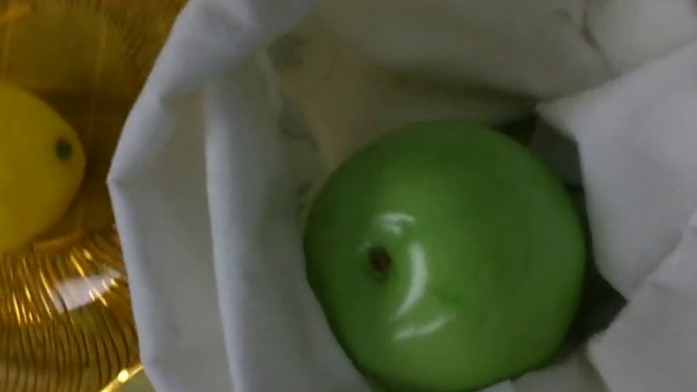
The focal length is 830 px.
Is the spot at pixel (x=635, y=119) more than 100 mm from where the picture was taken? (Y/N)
Y.
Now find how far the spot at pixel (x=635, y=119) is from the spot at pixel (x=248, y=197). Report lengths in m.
0.110 m.
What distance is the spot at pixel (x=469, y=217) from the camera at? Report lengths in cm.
20.5 cm.
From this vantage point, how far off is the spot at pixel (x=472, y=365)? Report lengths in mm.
202 mm.
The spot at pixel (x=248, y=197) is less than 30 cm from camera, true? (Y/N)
Y.
